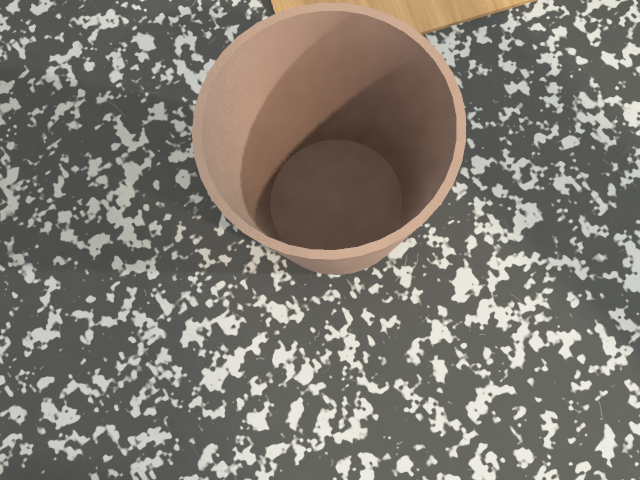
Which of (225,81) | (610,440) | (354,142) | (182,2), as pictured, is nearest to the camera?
(225,81)

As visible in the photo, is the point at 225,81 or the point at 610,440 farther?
the point at 610,440

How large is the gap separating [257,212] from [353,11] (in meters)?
0.086

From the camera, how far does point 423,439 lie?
0.316 metres

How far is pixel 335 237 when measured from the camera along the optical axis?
1.096 feet

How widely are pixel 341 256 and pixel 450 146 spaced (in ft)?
0.172

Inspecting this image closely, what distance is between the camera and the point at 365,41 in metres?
0.279

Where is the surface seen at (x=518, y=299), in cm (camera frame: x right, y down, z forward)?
(8.1, 2.4, 32.8)

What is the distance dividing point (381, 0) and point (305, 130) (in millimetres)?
76

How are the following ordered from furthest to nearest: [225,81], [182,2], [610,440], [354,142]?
1. [182,2]
2. [354,142]
3. [610,440]
4. [225,81]

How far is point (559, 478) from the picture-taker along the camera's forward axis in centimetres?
31.0

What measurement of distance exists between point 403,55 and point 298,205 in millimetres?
89

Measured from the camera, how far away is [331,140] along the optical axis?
345mm

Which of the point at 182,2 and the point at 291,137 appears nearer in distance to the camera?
the point at 291,137

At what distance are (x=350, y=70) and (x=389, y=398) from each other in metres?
0.129

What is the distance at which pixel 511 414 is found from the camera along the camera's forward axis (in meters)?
0.317

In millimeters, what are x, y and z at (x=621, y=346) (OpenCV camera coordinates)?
(120, 43, 321)

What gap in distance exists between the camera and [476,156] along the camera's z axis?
1.128 ft

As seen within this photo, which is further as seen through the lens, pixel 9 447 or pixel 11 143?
pixel 11 143

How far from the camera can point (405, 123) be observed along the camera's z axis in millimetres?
305

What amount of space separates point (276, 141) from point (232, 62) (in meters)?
0.061

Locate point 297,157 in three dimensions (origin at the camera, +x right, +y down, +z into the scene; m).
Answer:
(-0.010, -0.035, 0.343)

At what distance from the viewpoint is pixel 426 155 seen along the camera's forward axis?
29.4 centimetres
